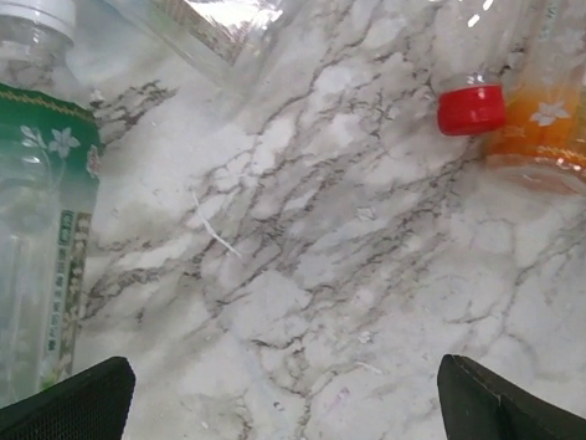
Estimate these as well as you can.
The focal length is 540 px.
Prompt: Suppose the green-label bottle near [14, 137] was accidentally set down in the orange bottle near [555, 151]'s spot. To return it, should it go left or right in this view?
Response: left

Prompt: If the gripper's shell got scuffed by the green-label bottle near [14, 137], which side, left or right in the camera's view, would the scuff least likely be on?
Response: right

